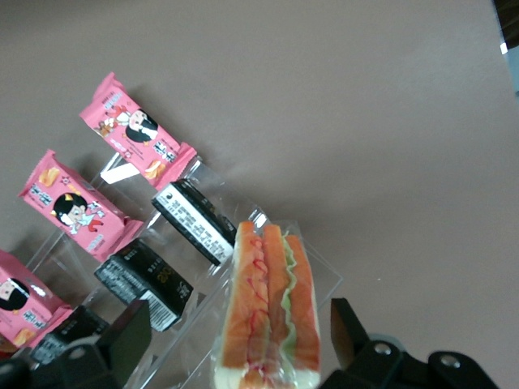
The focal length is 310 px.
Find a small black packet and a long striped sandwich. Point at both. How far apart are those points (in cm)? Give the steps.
Small black packet: at (134, 273), depth: about 24.1 cm
Long striped sandwich: at (271, 342), depth: about 14.9 cm
Difference across the image: about 10.4 cm
Depth difference = 24.1 - 14.9 = 9.2 cm
Total distance = sqrt(difference across the image^2 + depth difference^2) = sqrt(10.4^2 + 9.2^2) = 13.9 cm
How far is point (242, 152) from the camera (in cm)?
38.1
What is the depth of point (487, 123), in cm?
40.1
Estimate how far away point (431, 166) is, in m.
0.399
